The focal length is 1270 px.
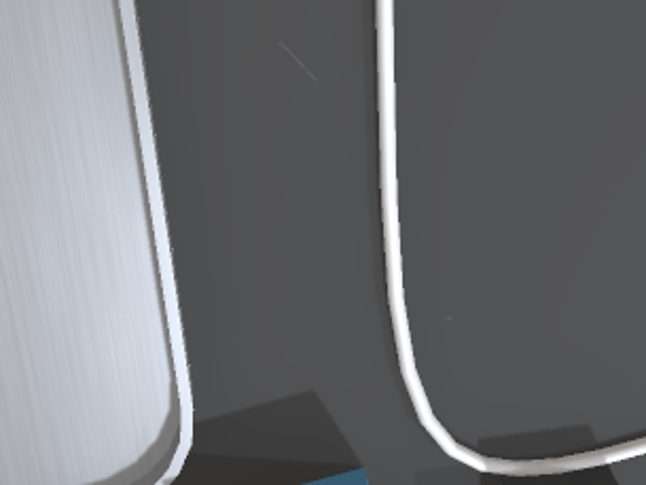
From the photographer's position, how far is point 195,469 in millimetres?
343

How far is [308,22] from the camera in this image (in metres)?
0.289

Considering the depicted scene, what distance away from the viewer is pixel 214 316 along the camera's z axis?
322 millimetres

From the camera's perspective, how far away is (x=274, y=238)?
12.37 inches
